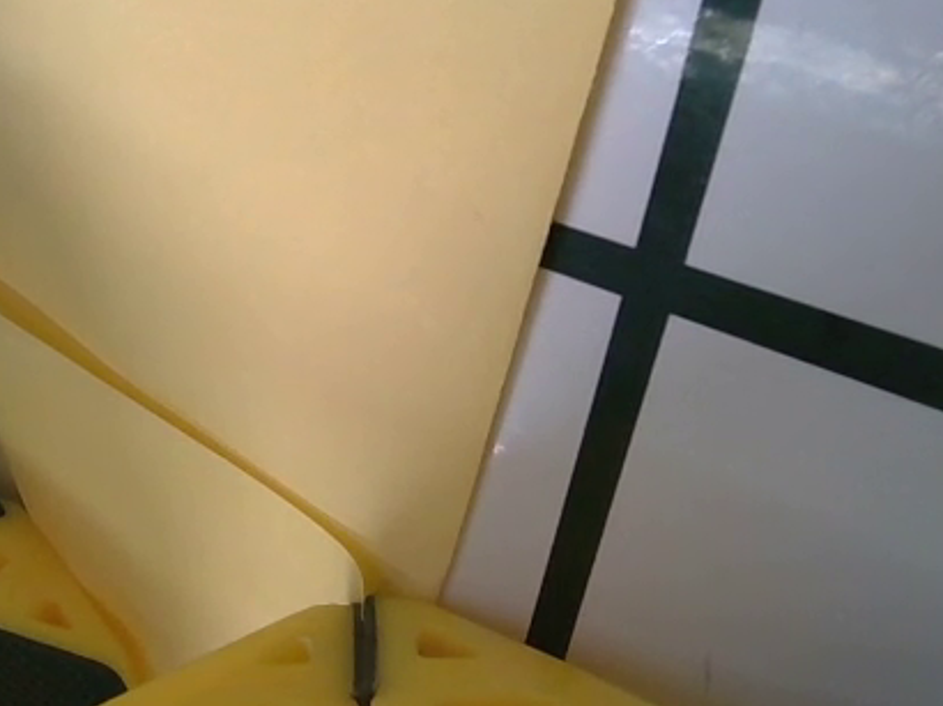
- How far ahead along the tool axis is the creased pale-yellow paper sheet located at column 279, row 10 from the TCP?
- Approximately 2.3 cm.
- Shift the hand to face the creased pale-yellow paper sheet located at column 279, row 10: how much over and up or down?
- About 0.9 cm left and 6.0 cm up.
